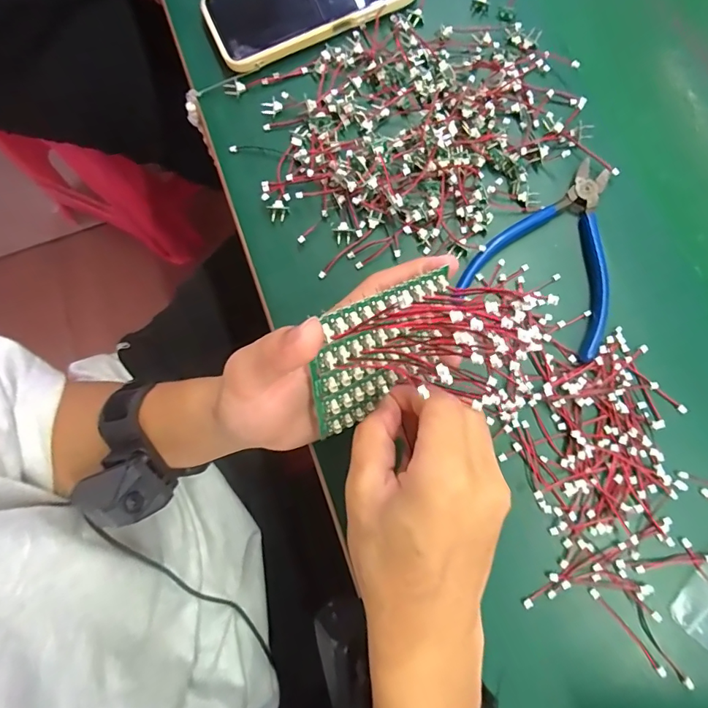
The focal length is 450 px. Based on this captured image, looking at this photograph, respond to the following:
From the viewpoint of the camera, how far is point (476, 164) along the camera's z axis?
32.3cm

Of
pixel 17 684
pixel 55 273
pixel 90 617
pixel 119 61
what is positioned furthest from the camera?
pixel 55 273

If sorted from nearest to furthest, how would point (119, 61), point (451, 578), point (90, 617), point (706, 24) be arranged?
point (451, 578)
point (90, 617)
point (119, 61)
point (706, 24)

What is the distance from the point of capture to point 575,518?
288mm

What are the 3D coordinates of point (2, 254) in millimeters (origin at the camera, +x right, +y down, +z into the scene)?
(-912, -264, 1192)

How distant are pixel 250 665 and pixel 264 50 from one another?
1.681 feet

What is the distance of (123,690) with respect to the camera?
325 mm

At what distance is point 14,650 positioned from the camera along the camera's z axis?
0.264m

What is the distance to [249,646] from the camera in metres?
0.418

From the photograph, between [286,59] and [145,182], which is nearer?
[286,59]

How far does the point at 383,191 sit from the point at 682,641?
343mm

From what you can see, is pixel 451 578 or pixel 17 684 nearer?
pixel 451 578

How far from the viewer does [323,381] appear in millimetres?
228

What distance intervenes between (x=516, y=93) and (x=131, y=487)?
376mm

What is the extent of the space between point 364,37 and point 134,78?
420 mm

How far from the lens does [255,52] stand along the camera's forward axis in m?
0.342

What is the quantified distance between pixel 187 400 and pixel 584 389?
0.826 ft

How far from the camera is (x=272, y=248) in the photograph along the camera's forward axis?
1.121 ft

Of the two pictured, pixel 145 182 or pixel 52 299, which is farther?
pixel 52 299

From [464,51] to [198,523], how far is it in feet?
1.557

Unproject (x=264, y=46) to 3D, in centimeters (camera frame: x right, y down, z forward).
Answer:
(-7.0, -24.5, 34.2)

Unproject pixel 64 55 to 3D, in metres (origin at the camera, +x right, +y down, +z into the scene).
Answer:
(-0.375, -0.389, 0.571)

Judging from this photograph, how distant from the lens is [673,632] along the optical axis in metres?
0.277
